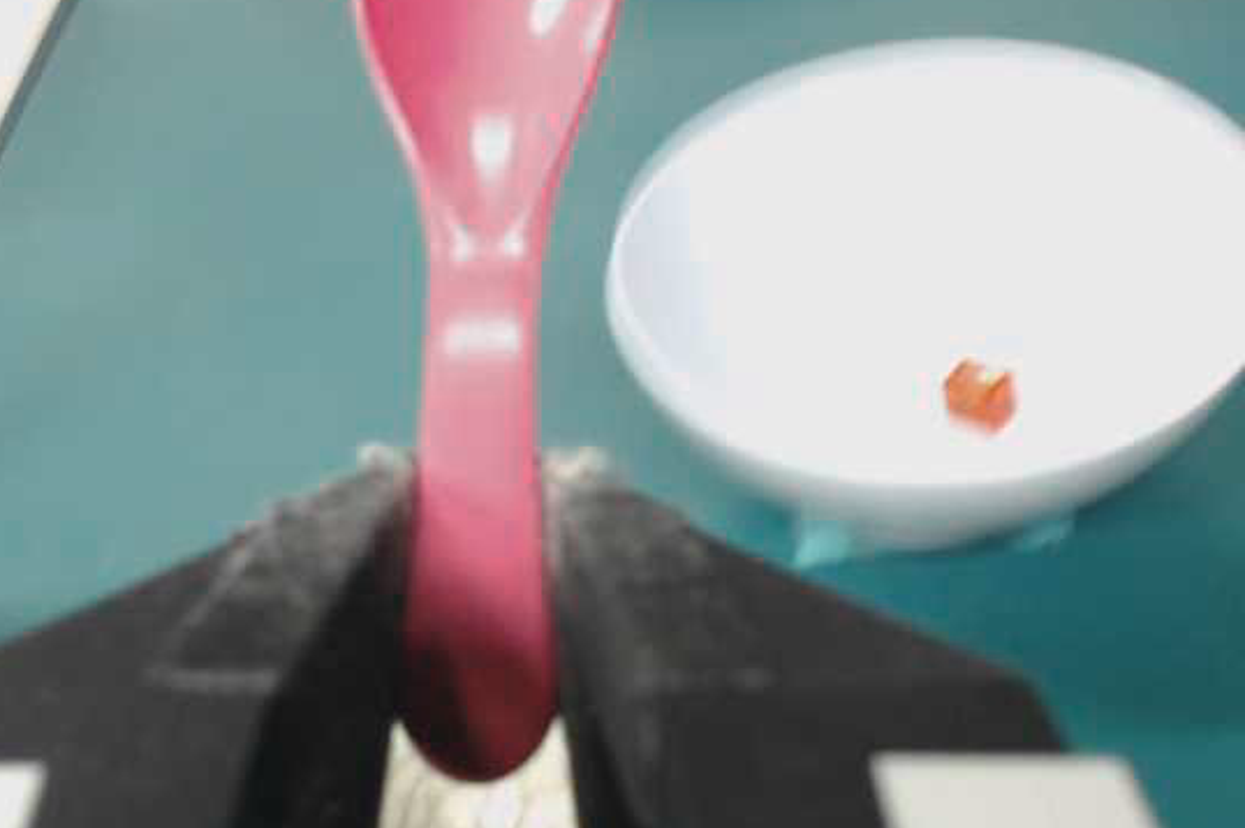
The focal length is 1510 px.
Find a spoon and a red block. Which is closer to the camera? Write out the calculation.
Spoon: at (484, 202), depth ~ 17.6 cm
Red block: at (980, 394), depth ~ 38.3 cm
Compare the depths: 17.6 < 38.3
Closer: spoon
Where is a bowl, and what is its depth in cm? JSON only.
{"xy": [806, 248], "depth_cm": 42.7}
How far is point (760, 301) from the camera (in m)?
0.417
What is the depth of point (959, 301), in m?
0.417
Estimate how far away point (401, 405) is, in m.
0.455
